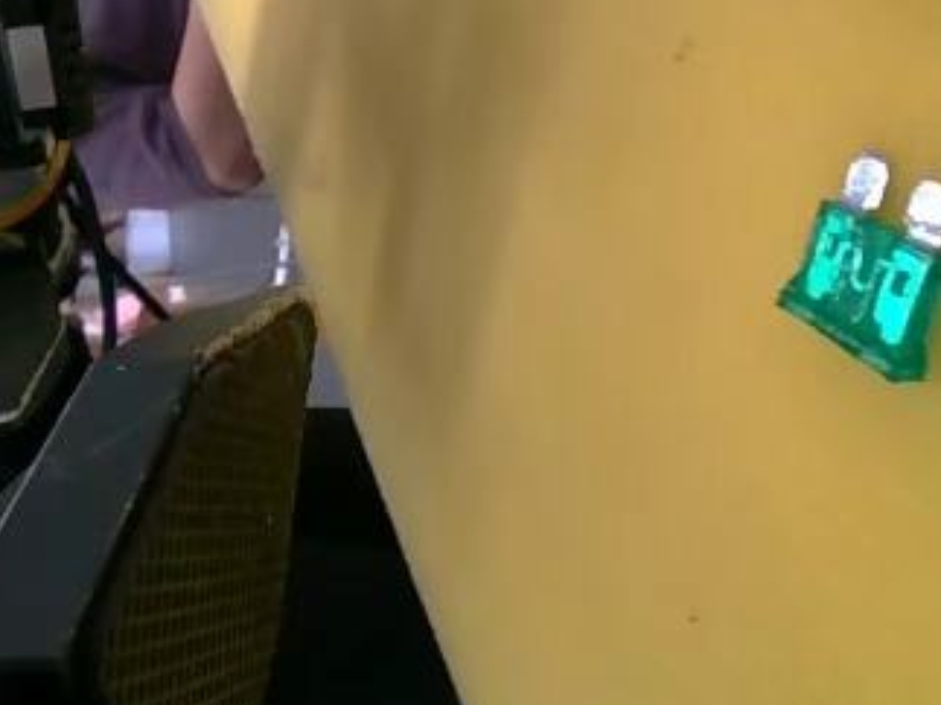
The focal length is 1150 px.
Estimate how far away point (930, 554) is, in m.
0.108
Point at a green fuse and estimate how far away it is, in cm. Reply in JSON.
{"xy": [863, 281], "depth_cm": 11.5}
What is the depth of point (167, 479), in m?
0.067
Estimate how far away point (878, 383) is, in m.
0.115
